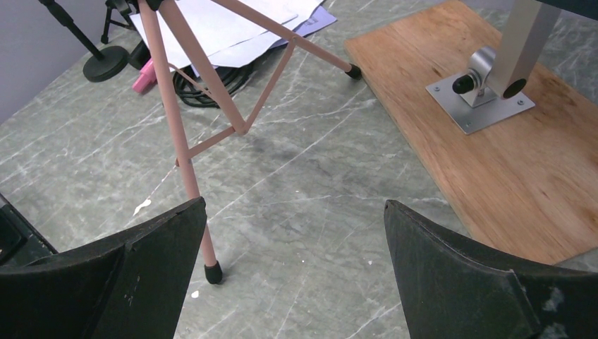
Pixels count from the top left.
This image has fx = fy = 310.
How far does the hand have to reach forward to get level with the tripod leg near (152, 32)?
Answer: 7.4 inches
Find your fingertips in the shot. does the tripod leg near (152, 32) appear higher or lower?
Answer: higher
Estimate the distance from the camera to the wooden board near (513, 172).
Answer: 14.0 inches
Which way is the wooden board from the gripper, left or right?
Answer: right
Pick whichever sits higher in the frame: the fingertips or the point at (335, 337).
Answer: the fingertips
